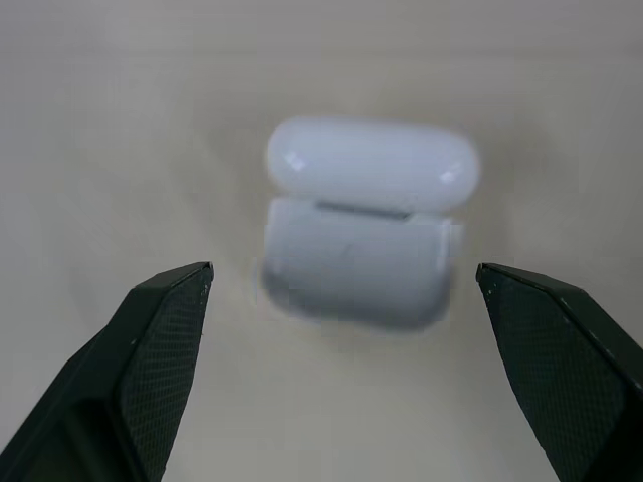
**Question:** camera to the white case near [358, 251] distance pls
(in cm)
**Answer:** approx. 9.3 centimeters

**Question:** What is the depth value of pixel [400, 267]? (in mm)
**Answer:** approx. 91 millimeters

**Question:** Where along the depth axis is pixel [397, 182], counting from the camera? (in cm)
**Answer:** approx. 9.2 centimeters

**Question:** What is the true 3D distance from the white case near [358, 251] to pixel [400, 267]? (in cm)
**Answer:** approx. 1.0 centimeters

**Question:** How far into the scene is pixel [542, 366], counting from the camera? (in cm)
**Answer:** approx. 7.3 centimeters

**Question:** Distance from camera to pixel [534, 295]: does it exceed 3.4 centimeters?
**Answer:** yes

